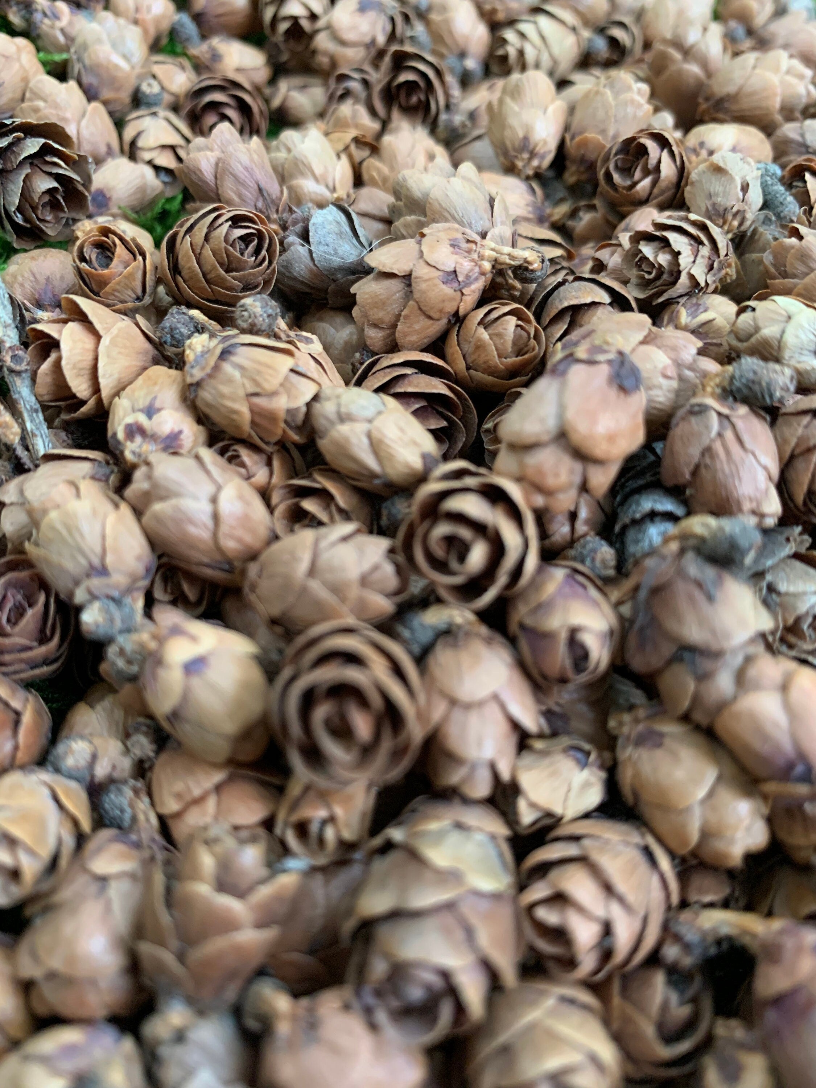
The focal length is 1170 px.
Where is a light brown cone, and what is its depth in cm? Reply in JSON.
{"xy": [435, 919], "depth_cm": 9.6}
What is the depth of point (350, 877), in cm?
10.4
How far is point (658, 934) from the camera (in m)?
0.103
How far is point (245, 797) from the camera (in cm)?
10.8
